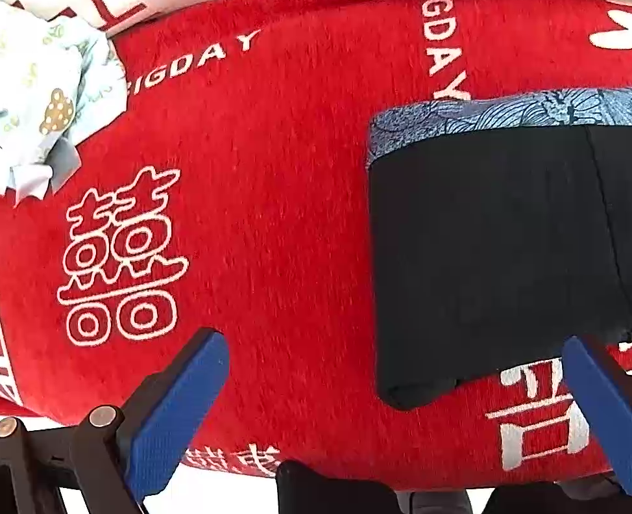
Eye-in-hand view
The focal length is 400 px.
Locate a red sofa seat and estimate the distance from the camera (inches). [261, 188], 15.2 inches
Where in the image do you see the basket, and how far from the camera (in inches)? not in this picture
